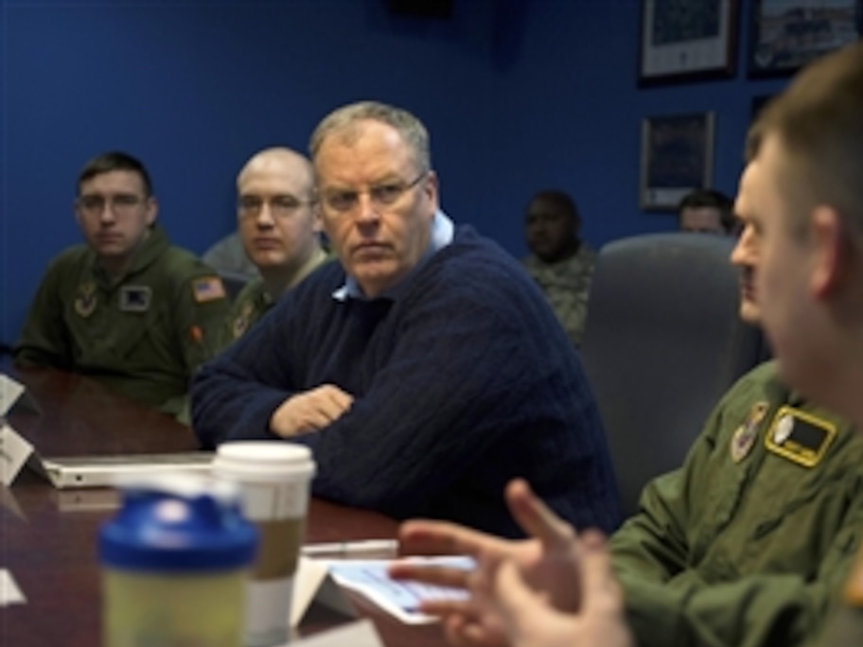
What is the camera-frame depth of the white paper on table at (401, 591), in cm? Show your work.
Edge pixels: (329, 572), (474, 565)
Real span parallel to the image plane ≈ 15.3 cm
Apparent span = √((474 - 329)² + (572 - 565)²) = 145 px
Focal length ≈ 1350 px
Distance from the camera = focal length · real span / apparent span = 1350 · 15.3 / 145 = 142.4 cm
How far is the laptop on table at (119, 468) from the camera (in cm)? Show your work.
Edge pixels: (29, 465), (212, 461)
Real span parallel to the image plane ≈ 26.7 cm
Apparent span = √((212 - 29)² + (465 - 461)²) = 183 px
Distance from the camera = focal length · real span / apparent span = 1350 · 26.7 / 183 = 197.0 cm
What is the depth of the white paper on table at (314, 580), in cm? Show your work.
Edge pixels: (299, 556), (299, 623)
Real span parallel to the image plane ≈ 6.4 cm
Apparent span = 623 - 556 = 67 px
Distance from the camera = focal length · real span / apparent span = 1350 · 6.4 / 67 = 129.0 cm
